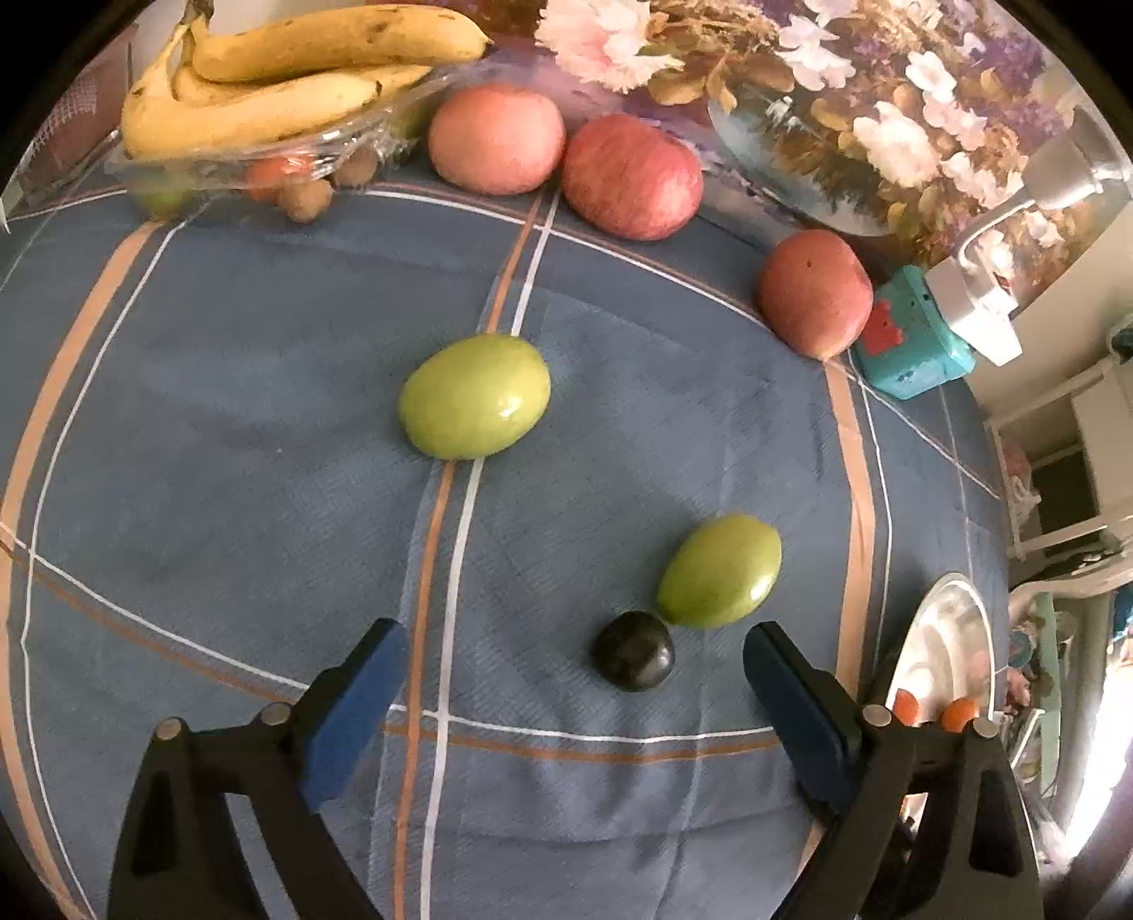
Q1. Treated as a south-up map, would the brown fruit located at (304, 199) lie to the south of the green fruit located at (481, 391)? Format: JSON
A1. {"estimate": "yes"}

Q2. If the green fruit located at (481, 391) slid into the brown fruit located at (304, 199), which way would the brown fruit located at (304, 199) get knocked from the camera's view, left or right? Format: JSON
A2. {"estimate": "left"}

Q3. Cropping away the lower part of the picture bit by bit, which of the brown fruit located at (304, 199) or the green fruit located at (481, 391) is the last to remain? Format: JSON
A3. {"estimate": "the brown fruit"}

Q4. Suppose the green fruit located at (481, 391) is pushed on its left side, camera view. Does it slide toward the brown fruit located at (304, 199)? Format: JSON
A4. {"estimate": "no"}

